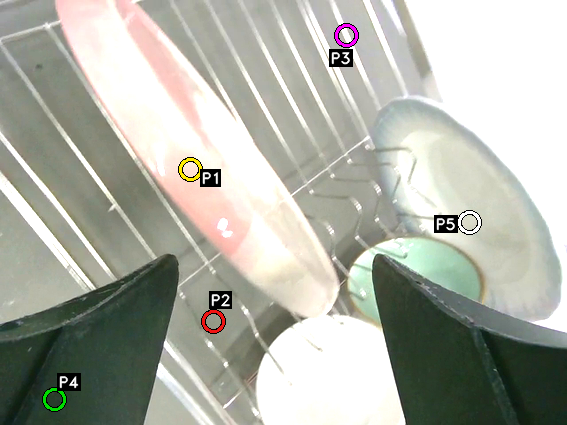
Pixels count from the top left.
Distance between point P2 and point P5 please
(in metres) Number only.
0.243
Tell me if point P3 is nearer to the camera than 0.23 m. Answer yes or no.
No
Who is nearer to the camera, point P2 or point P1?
point P1
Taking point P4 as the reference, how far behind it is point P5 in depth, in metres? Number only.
0.235
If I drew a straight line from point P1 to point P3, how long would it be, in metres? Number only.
0.362
